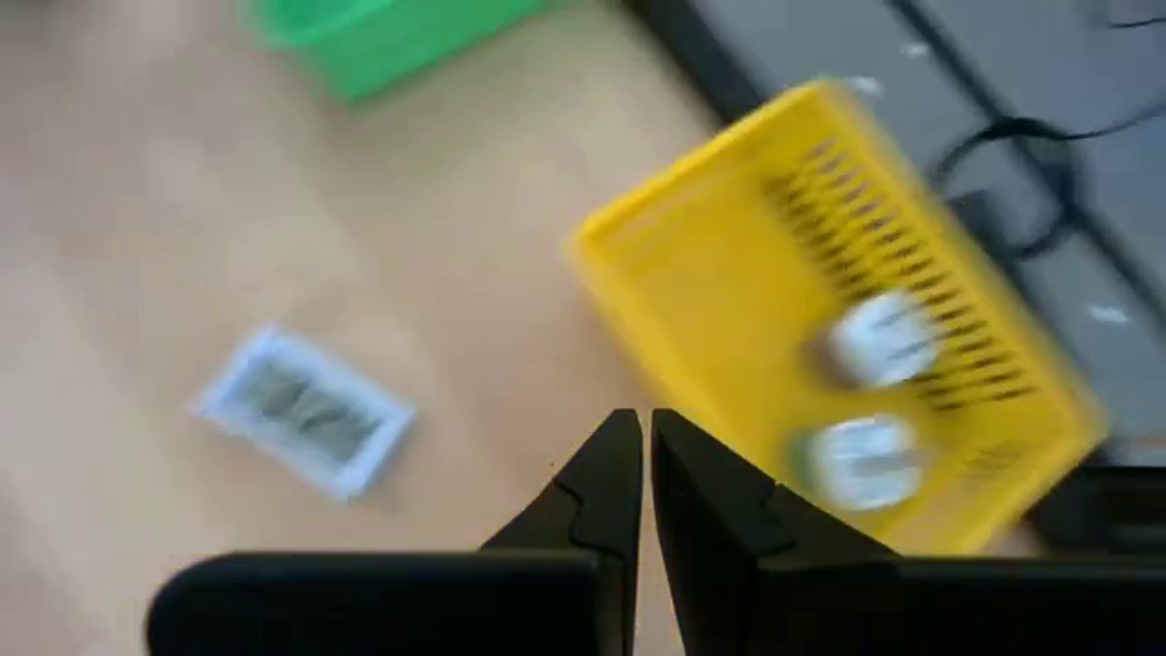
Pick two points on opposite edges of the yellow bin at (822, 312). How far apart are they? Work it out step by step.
True span ≈ 15.0 cm
Edge pixels: (685, 157), (992, 532)
Apparent span = √((992 − 685)² + (532 − 157)²) = 485 px
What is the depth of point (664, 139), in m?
0.253
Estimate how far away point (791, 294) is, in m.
0.243
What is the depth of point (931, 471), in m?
0.232
